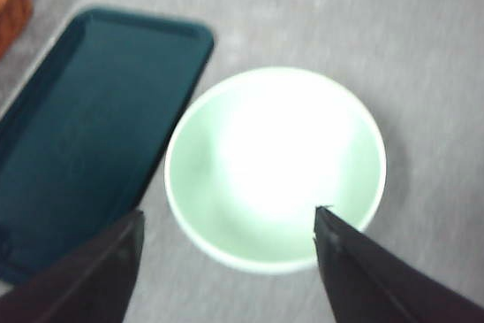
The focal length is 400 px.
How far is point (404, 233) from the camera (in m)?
0.266
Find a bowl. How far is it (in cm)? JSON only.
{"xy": [277, 142], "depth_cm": 31.6}
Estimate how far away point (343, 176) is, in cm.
29.2
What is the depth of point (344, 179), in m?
0.289
